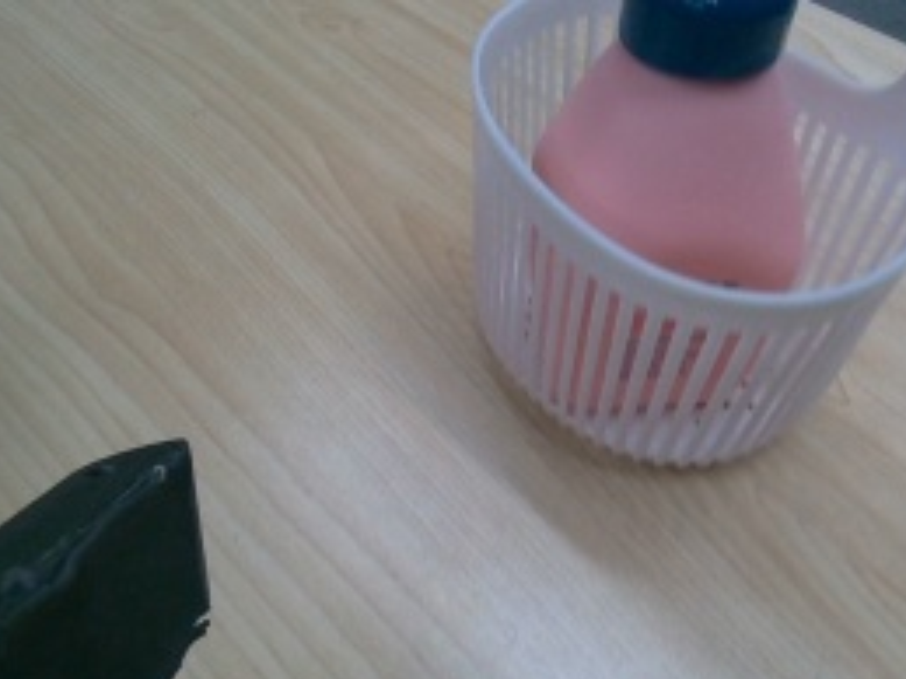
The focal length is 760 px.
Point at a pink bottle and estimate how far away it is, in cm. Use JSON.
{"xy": [676, 173], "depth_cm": 18.2}
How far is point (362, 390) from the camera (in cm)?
26.2
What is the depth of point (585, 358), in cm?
20.7
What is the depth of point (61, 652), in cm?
6.3
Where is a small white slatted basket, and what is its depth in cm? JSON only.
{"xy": [641, 358], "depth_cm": 19.1}
